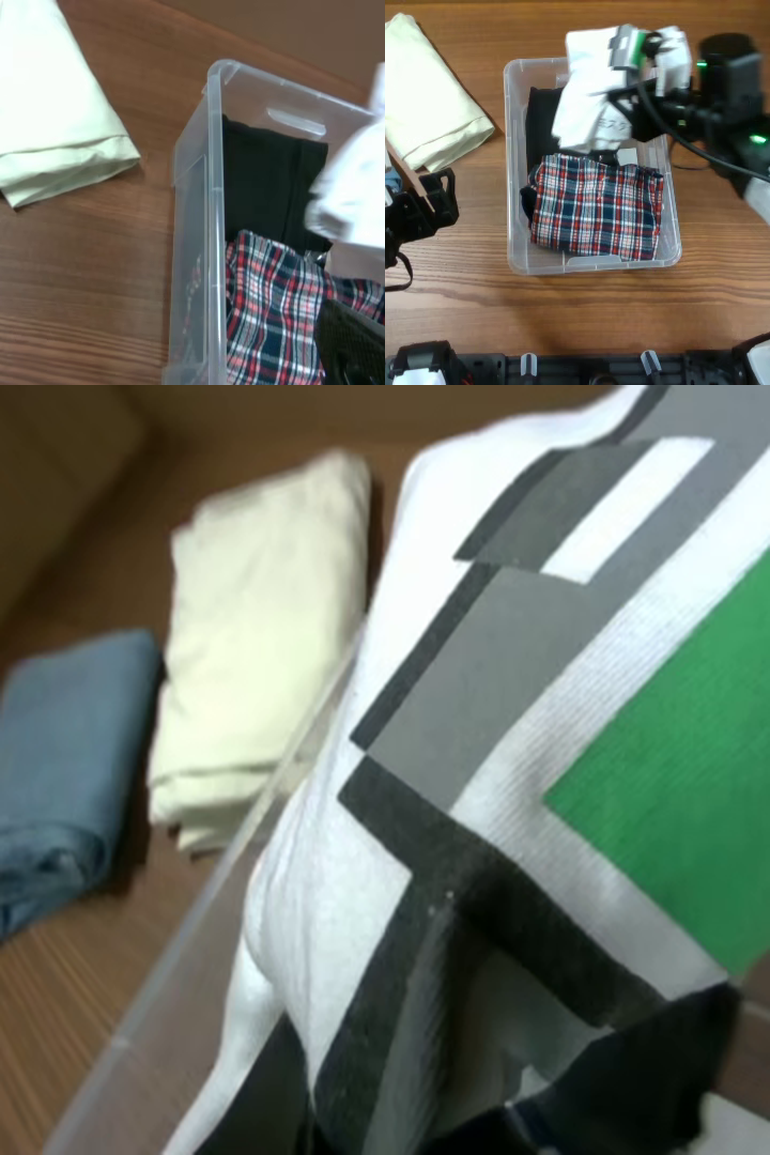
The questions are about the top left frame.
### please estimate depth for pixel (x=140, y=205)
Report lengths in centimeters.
40.6 cm

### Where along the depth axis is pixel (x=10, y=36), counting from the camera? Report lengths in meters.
0.359 m

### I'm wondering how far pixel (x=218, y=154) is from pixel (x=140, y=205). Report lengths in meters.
0.135 m

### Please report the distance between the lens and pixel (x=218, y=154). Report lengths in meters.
0.312 m

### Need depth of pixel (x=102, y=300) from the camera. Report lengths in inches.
13.6 in

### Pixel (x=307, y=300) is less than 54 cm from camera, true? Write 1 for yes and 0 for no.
1

